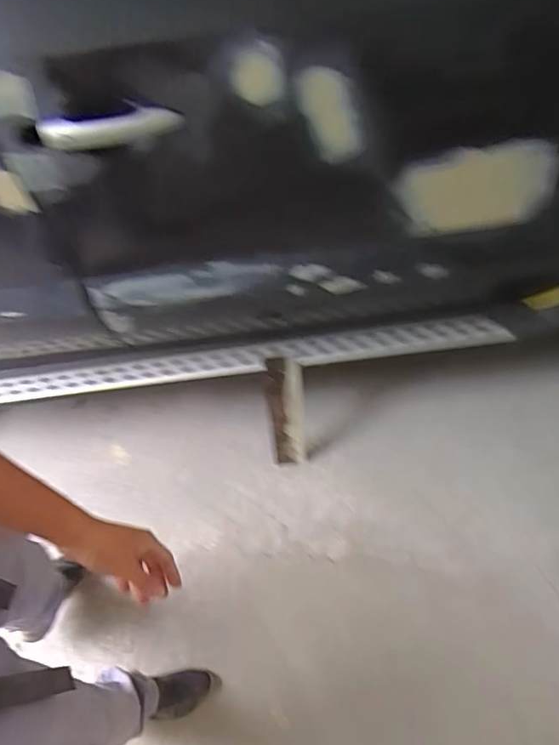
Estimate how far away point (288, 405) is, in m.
1.316
